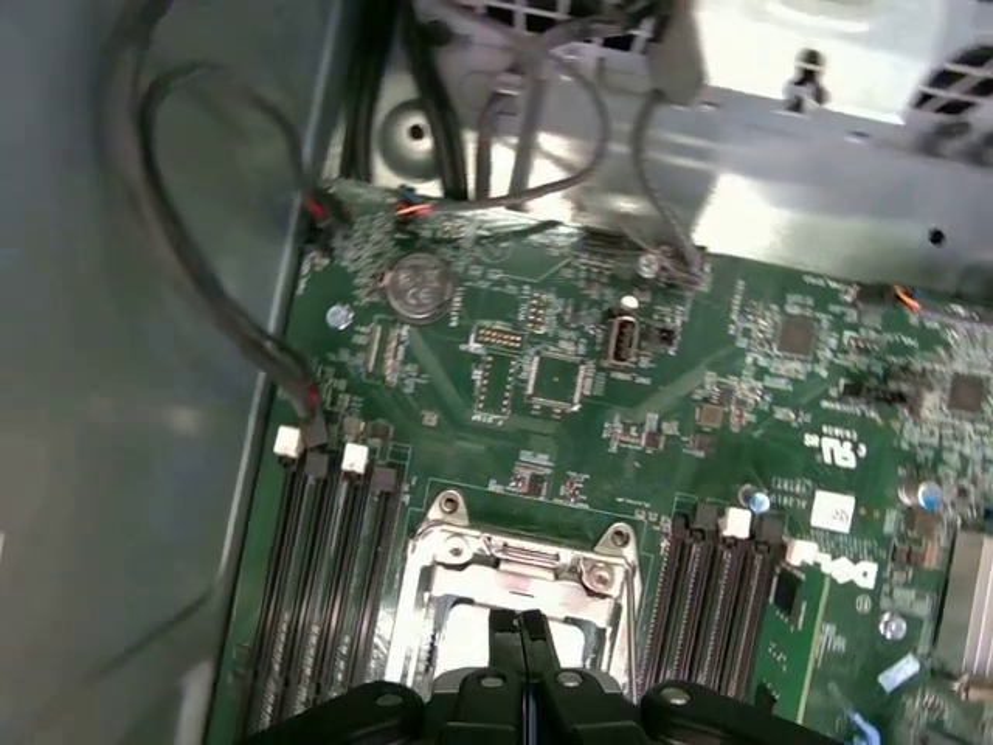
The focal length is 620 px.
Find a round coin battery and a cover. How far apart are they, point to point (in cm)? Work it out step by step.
Round coin battery: pixel (418, 281), depth ≈ 19.2 cm
Cover: pixel (514, 562), depth ≈ 19.1 cm
Difference in the image plane ≈ 9.3 cm
Depth difference = 19.2 − 19.1 = 0.1 cm
Straight-line distance = √(difference in the image plane² + depth difference²) = √(9.3² + 0.1²) = 9.3 cm
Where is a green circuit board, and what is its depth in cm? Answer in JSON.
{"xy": [698, 390], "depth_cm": 19.8}
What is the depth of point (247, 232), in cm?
16.4
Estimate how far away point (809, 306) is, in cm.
19.8
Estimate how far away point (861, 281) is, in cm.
19.8
